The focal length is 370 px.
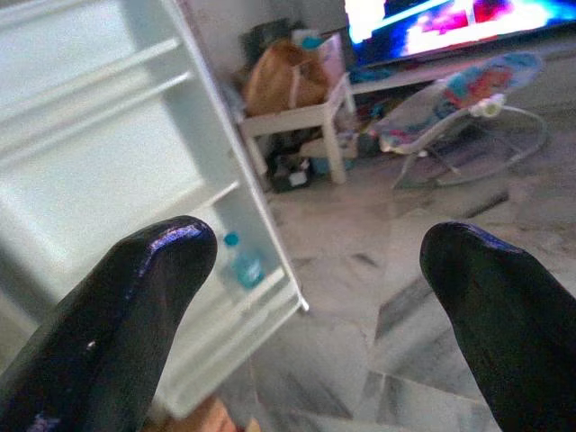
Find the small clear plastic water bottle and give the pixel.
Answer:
[242,262]

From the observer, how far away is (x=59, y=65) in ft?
1.627

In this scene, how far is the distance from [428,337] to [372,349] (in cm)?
15.4

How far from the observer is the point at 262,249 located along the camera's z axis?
0.762 m

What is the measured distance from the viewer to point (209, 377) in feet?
2.399

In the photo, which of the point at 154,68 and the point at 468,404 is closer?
the point at 154,68

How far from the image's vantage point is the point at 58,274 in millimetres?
549

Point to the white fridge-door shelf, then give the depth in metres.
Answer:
(256, 310), 0.771 metres

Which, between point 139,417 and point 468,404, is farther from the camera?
point 468,404

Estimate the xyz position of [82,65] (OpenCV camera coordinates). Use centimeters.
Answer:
(-29.2, -21.0, 51.0)

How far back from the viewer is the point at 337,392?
0.929m

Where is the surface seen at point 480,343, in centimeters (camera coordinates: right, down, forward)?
(4.1, 2.8, 7.9)

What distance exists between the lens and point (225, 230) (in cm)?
73.9

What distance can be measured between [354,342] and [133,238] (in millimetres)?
1034

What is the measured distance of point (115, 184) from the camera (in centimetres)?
58.9

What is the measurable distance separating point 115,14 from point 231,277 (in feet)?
1.636

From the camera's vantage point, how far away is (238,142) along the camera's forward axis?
25.30 inches

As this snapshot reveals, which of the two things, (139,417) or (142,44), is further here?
(142,44)

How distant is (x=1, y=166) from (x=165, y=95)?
0.815ft
